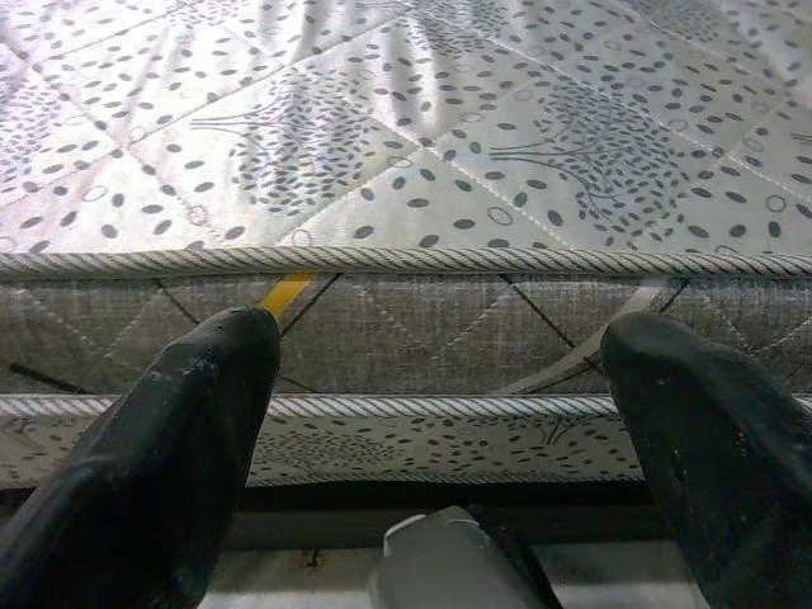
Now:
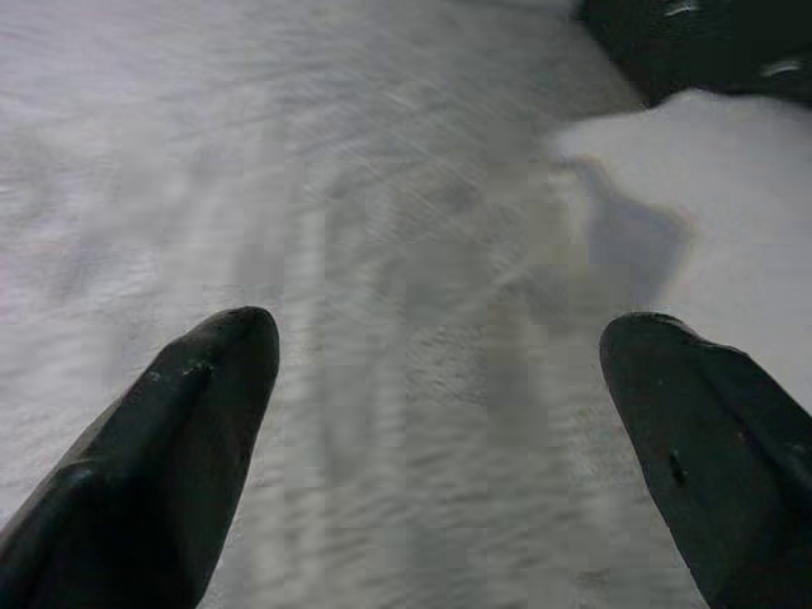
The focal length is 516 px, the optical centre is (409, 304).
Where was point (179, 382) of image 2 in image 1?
on the gripper
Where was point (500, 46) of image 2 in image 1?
out of view
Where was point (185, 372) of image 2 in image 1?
on the gripper
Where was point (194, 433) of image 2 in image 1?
on the gripper
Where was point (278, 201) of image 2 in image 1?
out of view
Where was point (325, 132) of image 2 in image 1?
out of view
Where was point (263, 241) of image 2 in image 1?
out of view
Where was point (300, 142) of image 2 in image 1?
out of view
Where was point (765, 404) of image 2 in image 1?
on the gripper
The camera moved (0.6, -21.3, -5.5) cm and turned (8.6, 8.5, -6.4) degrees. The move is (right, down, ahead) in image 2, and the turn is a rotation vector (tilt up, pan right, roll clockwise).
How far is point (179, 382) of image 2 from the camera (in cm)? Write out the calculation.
Match in image 1: it moves with the camera, so can't triangulate
Depth by eye ≈ 6.7 cm
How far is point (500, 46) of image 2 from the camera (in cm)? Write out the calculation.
Match in image 1: out of view, so can't triangulate
Depth by eye ≈ 99.4 cm
